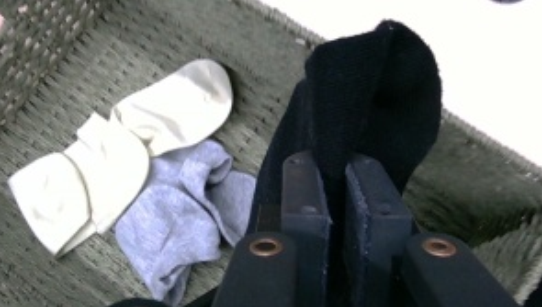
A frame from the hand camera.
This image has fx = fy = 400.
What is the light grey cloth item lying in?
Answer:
A woven basket
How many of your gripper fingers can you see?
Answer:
I can see two gripper fingers.
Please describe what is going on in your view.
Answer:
My gripper is holding a dark, knitted cloth item above a grey woven basket. Inside the basket are cream and light grey cloth items that look like small socks. A white surface is visible beyond the basket's edge.
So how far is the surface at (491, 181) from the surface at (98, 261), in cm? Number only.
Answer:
29.6
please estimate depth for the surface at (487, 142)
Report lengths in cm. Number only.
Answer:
19.6
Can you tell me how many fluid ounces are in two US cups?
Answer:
Two US cups hold 16 US fluid ounces.
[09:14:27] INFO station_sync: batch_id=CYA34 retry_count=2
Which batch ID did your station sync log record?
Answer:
The log recorded batch ID CYA34.
